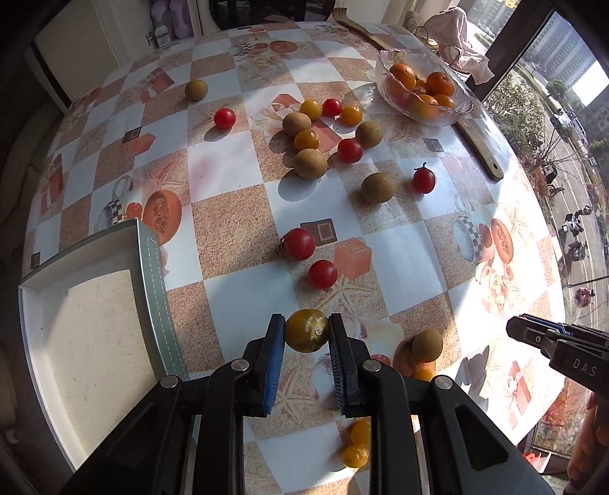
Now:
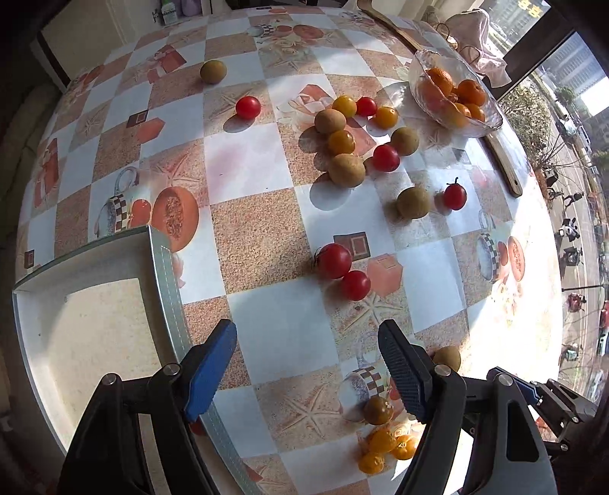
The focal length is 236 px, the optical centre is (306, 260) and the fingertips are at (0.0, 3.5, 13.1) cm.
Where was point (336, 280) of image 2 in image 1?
[302, 263]
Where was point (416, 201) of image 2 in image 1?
[378, 186]
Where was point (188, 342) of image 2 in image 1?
[169, 325]
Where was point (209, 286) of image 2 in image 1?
[189, 273]
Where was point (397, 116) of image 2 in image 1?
[361, 113]
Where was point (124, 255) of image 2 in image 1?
[117, 249]
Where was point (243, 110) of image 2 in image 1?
[220, 121]
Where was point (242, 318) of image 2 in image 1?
[217, 301]
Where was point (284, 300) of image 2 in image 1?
[254, 284]
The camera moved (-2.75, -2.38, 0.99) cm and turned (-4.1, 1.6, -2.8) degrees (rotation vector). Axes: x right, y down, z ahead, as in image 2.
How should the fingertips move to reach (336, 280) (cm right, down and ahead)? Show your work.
In image 1: (302, 263)
Lens distortion: small
Without the rotation = (302, 263) rotated by (4.1, -1.6, 2.8) degrees = (296, 246)
Disparity in x = 296 - 336 = -40 px
Pixels from centre = 296 - 306 = -10 px
Depth = (focal length * move right - pixels from centre * move ahead) / disparity = (236 * (-2.75) - (-10) * 0.99) / (-40) = (-649 - (-9.9)) / (-40) = -639.1 / (-40) = 16.0 cm
Right of the camera = (x - centre x) * depth / focal length = (336 - 306) * 16.0 / 236 = 2.0 cm
Down from the camera = (y - centre y) * depth / focal length = (280 - 260) * 16.0 / 236 = 1.4 cm
Offset = (right, down, depth) - fingertips = (2.0, 1.4, 16.0) - (0.0, 3.5, 13.1) = (2.0, -2.1, 2.9) cm
Between the fingers? no
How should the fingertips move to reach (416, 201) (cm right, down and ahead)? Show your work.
In image 1: (378, 186)
Lens distortion: too large to triangulate
Estimated depth ≈ 15.7 cm
Right of the camera ≈ 8.1 cm
Down from the camera ≈ -4.3 cm
Offset = (right, down, depth) - fingertips = (8.1, -4.3, 15.7) - (0.0, 3.5, 13.1) = (8.1, -7.8, 2.6) cm
Between the fingers? no
